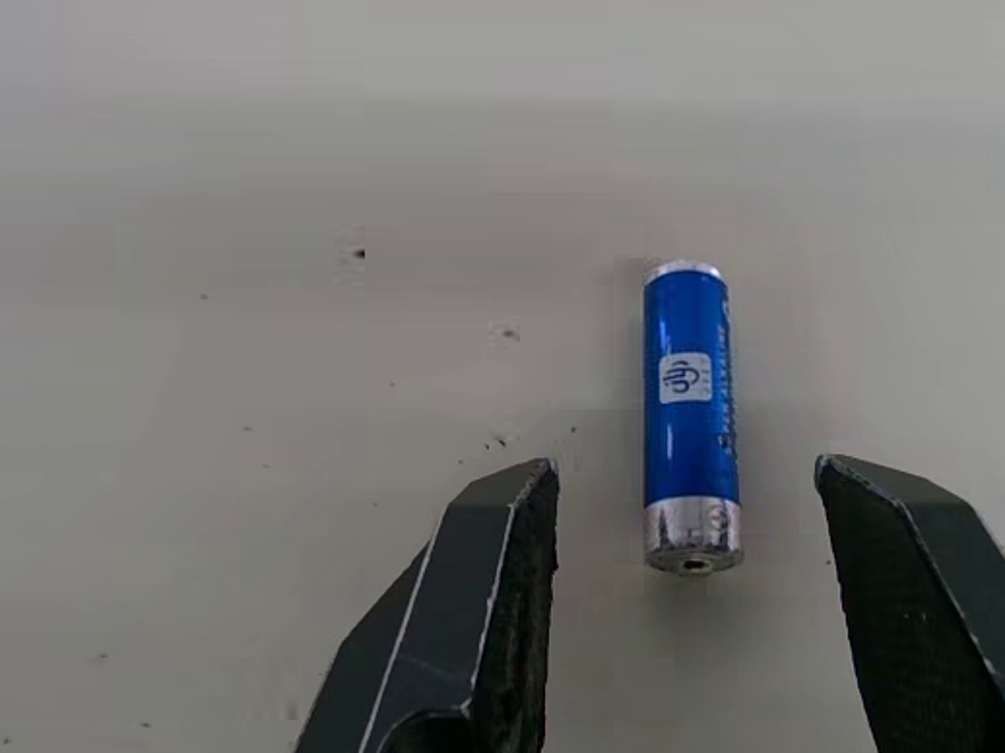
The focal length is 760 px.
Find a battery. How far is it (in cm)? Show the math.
Location: (693, 513)
Edges: (645, 418), (734, 418)
Apparent size = 734 - 645 = 89 px
Physical size ≈ 1.3 cm
Depth = focal length · physical size / apparent size = 760 · 1.3 / 89 = 11.1 cm
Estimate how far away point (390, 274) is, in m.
0.130
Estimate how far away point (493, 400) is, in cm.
12.2
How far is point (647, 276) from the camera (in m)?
0.127
